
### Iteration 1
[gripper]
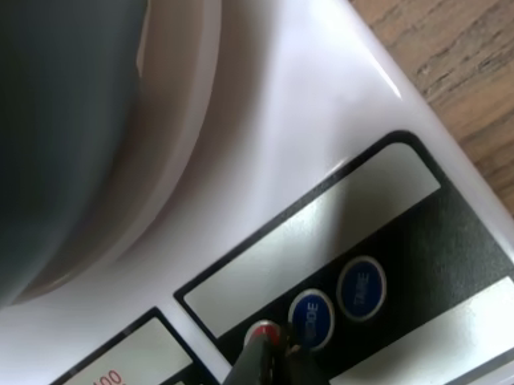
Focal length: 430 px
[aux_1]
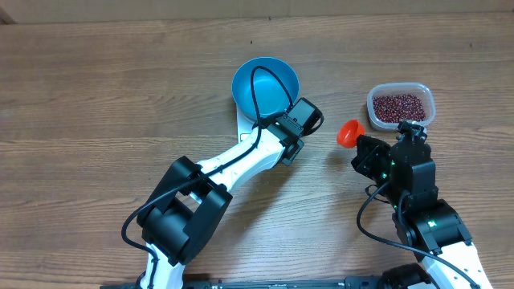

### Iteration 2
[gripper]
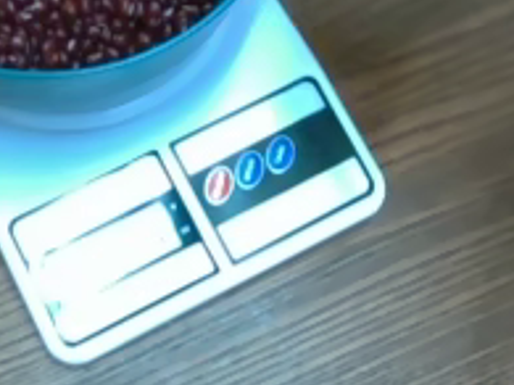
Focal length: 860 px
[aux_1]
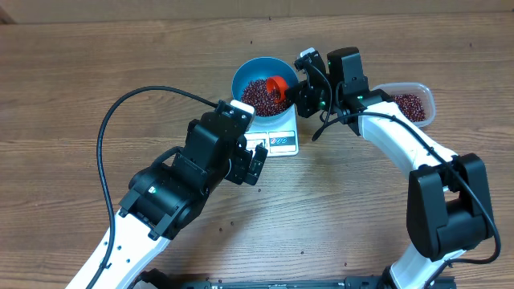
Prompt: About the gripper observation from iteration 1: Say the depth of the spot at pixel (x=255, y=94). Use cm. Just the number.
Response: 9.5

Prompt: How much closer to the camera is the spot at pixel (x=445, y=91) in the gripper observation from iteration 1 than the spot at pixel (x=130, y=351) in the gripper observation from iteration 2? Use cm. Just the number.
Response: 24.2

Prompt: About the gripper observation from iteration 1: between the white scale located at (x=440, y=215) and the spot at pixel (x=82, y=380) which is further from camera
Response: spot at pixel (x=82, y=380)

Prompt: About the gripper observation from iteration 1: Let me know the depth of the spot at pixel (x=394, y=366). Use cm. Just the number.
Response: 9.6

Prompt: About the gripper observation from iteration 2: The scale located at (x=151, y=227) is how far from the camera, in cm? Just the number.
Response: 34.3

